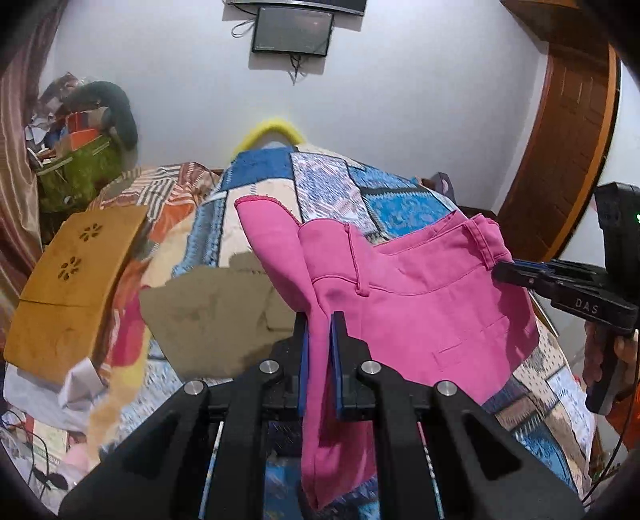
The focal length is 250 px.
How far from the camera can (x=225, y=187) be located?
1.930 ft

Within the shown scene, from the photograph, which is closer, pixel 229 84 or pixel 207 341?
pixel 207 341

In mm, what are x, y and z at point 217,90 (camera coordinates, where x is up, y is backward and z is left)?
(929, -1038, 576)

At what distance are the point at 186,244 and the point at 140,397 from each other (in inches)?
13.12

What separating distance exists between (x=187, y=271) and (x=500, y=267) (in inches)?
17.34

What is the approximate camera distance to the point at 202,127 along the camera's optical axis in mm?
1162

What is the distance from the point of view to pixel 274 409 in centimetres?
6.4

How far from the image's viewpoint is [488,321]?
0.167 m

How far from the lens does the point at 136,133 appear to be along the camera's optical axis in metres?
1.007

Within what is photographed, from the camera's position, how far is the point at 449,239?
0.629 feet

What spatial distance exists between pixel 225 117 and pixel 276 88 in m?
0.332

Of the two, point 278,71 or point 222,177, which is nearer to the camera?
point 222,177

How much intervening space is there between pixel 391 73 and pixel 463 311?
154.2cm

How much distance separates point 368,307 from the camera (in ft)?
0.421

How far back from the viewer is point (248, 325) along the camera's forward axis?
0.961 feet

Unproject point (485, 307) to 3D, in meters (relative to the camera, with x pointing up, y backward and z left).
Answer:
(-0.042, -0.173, -0.140)

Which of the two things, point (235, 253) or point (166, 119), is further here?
point (166, 119)

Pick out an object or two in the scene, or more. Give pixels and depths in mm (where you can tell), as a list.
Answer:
- wooden door [560, 159]
- wooden board [67, 280]
- green bag [76, 171]
- patchwork bedspread [400, 199]: 611 mm
